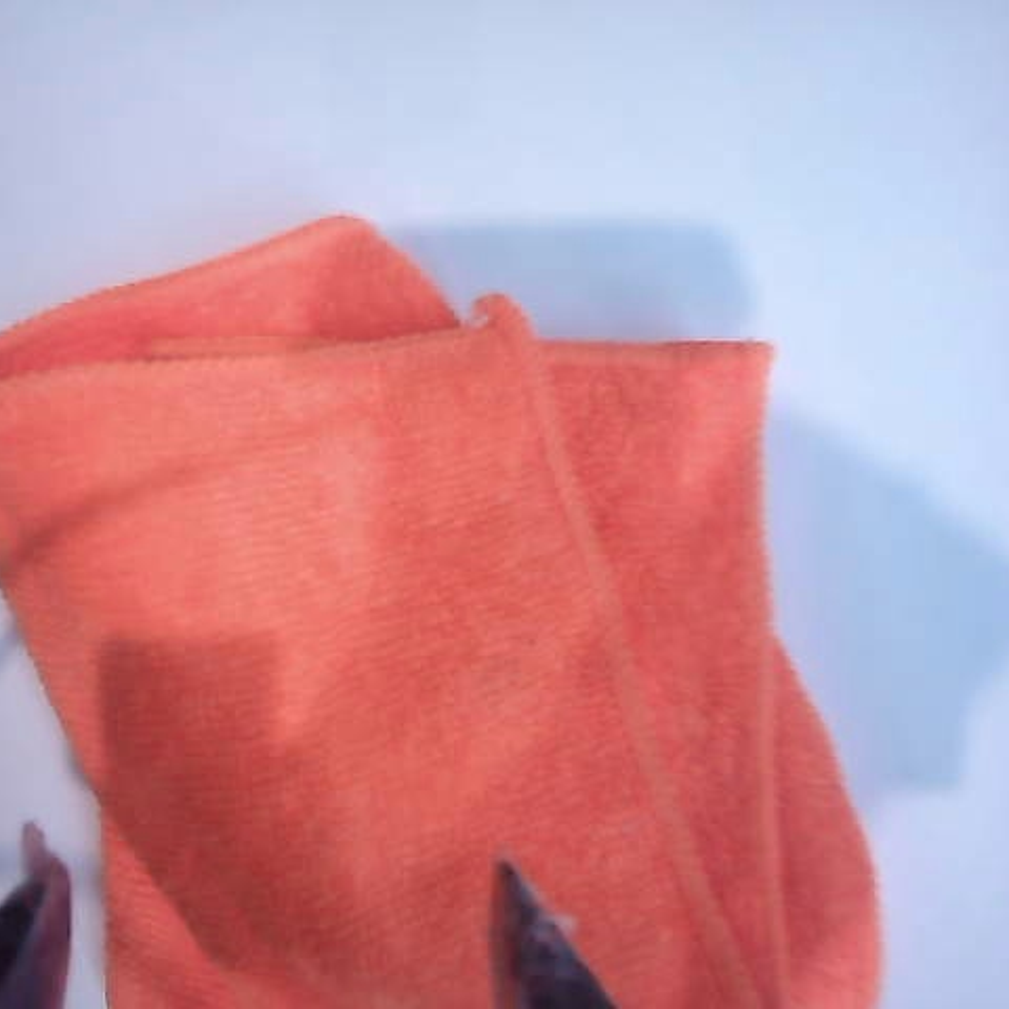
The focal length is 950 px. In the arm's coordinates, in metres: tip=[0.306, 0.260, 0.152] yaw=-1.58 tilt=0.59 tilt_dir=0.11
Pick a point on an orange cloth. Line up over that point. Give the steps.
Orange cloth: pixel (373, 629)
Spot straight below the gripper: (351, 727)
Error right in the image ≈ 0.004 m
Error up in the image ≈ 0.017 m
Image right, in the arm's axes = (cos(yaw), sin(yaw)) = (cos(-1.58), sin(-1.58)) = (-0.009, -1.000)
Image up, in the arm's axes = (-sin(yaw), cos(yaw)) = (1.000, -0.009)
Move = error right * image right + error up * image up = 0.004 * (-0.009, -1.000) + 0.017 * (1.000, -0.009) = (0.017, -0.004) m
Goal = tip + move = (0.306, 0.260) + (0.017, -0.004) = (0.323, 0.256) m
Distance to move = sqrt(0.017^2 + (-0.004)^2) = 0.017 m
Lined up to begin with (within 0.02 m)? 0.017 < 0.02, so yes
